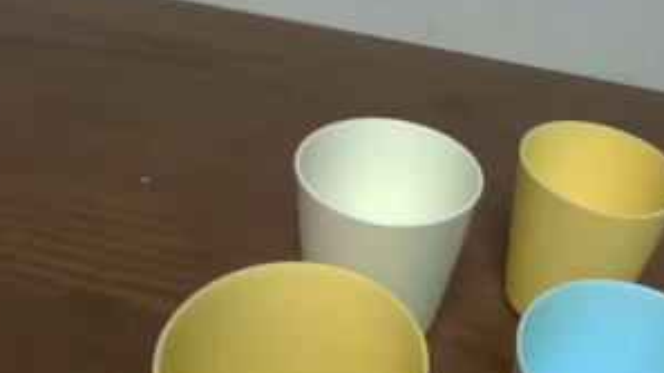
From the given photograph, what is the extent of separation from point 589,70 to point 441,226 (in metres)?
0.353

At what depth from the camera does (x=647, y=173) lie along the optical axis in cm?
31.8

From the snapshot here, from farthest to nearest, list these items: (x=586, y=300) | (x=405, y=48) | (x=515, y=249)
(x=405, y=48) → (x=515, y=249) → (x=586, y=300)

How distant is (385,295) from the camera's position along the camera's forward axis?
235mm

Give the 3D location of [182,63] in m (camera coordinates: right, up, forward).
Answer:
(-0.103, 0.088, 0.543)

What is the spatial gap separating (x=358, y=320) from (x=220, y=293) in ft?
0.148

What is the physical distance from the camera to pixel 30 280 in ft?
1.163

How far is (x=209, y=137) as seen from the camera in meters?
0.464

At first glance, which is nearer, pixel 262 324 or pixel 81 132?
pixel 262 324

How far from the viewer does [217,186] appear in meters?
0.422

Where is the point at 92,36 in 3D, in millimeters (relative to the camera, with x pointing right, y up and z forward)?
(-170, 109, 564)

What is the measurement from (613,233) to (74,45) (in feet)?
1.360

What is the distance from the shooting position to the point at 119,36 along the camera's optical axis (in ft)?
1.865

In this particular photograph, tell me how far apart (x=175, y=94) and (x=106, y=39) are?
0.097 m

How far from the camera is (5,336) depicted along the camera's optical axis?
32.8 centimetres

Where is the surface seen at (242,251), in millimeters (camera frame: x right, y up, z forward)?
(-43, -32, 379)

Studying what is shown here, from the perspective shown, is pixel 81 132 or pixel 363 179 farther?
pixel 81 132

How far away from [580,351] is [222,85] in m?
0.335

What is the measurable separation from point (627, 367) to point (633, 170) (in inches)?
4.23

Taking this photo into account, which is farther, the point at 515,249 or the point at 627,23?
the point at 627,23

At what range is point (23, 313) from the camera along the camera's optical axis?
338 millimetres

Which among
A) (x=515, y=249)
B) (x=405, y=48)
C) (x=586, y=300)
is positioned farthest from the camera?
(x=405, y=48)

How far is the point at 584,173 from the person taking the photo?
0.342 meters
